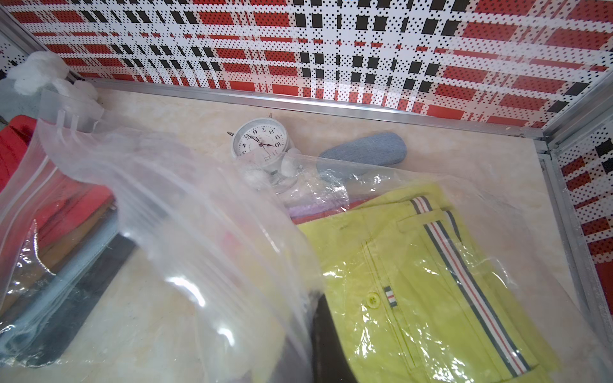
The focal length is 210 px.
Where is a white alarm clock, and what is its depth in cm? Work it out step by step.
Location: (262, 134)
Opposite edges: (255, 160), (273, 118)
Size in pixels = √((273 - 255)² + (160 - 118)²) = 46 px
Physical size ≈ 8.9 cm
Distance = focal length × physical size / size in pixels = 210 × 8.9 / 46 = 40.6 cm
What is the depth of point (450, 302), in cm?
23.9
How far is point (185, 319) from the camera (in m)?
0.314
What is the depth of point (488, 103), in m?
0.424
